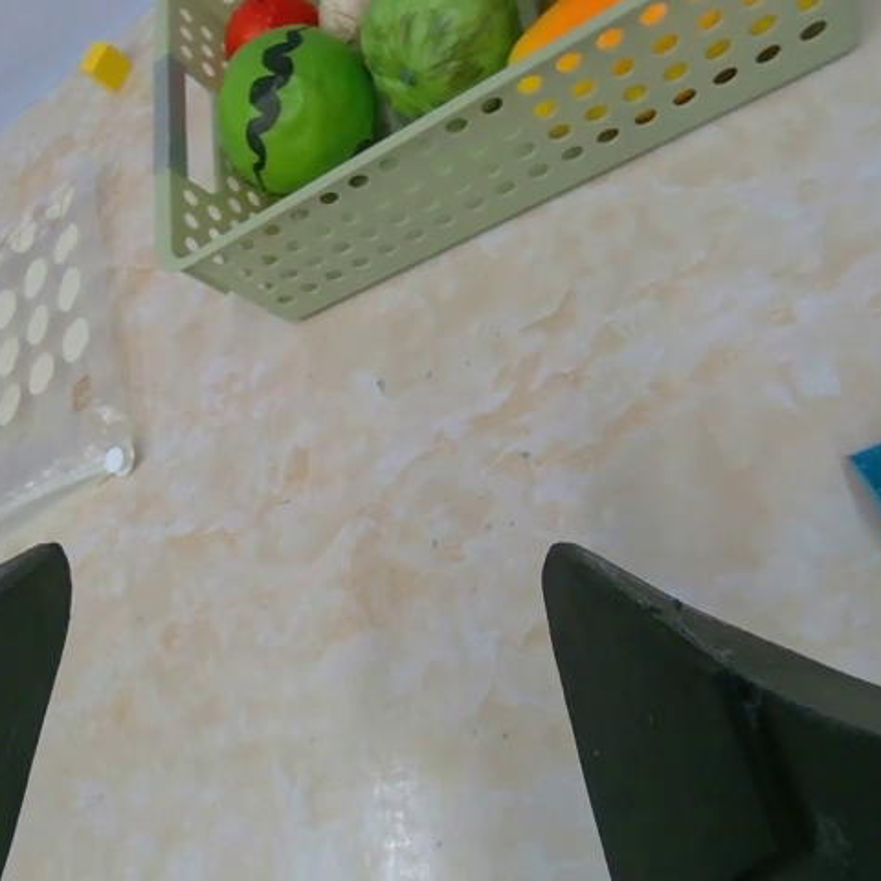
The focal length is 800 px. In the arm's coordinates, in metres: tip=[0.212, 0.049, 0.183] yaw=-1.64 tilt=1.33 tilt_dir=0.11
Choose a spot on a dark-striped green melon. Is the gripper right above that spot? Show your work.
Dark-striped green melon: pixel (296, 92)
Going straight down, the gripper lands at: (608, 663)
Error right in the image ≈ -0.082 m
Error up in the image ≈ 0.252 m
Image right, in the arm's axes = (cos(yaw), sin(yaw)) = (cos(-1.64), sin(-1.64)) = (-0.069, -0.998)
Image up, in the arm's axes = (-sin(yaw), cos(yaw)) = (0.998, -0.069)
Move = error right × image right + error up × image up = -0.082 × (-0.069, -0.998) + 0.252 × (0.998, -0.069) = (0.257, 0.064) m
Target = tip + move = (0.212, 0.049) + (0.257, 0.064) = (0.469, 0.113) m
Distance to move = √(0.257² + 0.064²) = 0.265 m
Lined up (within 0.02 m)? 0.265 ≥ 0.02, so no
